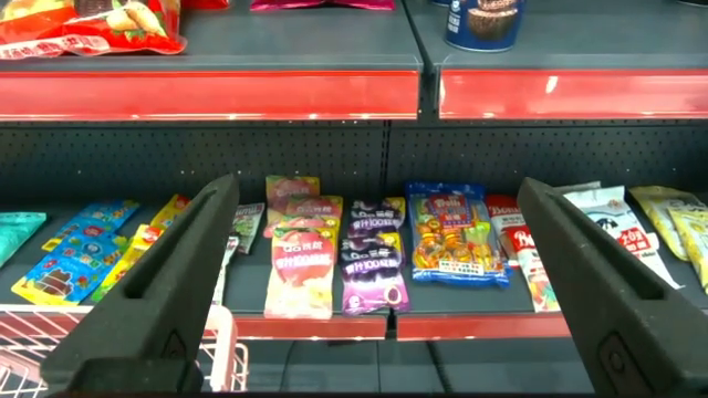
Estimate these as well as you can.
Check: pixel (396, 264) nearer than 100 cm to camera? yes
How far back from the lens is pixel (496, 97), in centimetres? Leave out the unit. 29.7
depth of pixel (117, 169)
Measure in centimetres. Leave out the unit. 72.6
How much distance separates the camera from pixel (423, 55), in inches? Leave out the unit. 12.9
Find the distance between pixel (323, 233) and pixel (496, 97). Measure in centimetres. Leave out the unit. 40.9
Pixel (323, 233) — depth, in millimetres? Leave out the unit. 643
